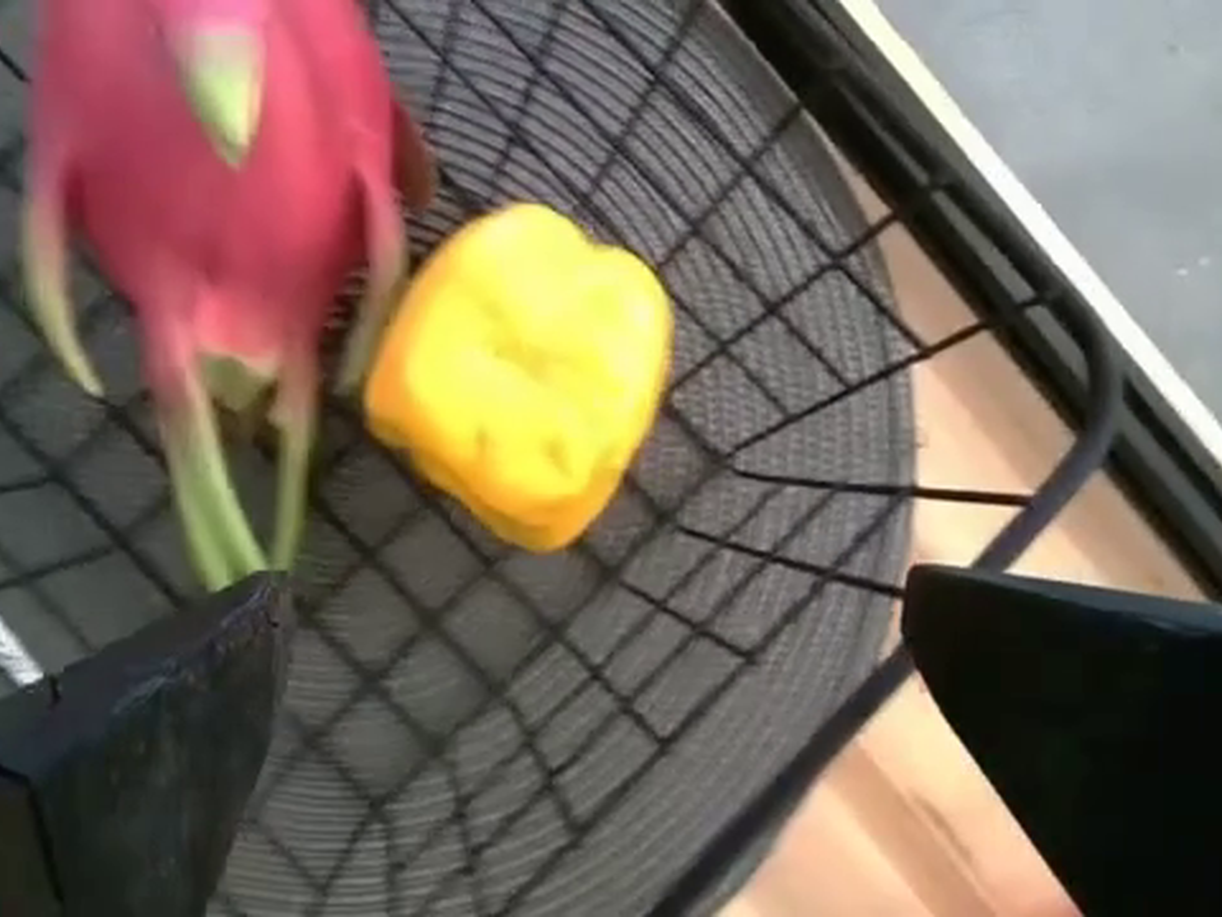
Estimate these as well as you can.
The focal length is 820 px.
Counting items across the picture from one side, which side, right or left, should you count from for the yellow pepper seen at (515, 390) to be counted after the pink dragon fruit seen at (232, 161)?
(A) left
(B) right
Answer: A
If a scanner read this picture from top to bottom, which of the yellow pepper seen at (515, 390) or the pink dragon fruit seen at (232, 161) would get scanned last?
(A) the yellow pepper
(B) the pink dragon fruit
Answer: A
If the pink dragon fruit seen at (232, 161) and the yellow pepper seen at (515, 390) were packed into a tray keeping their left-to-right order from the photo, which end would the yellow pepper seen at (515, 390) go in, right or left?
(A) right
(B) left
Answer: A
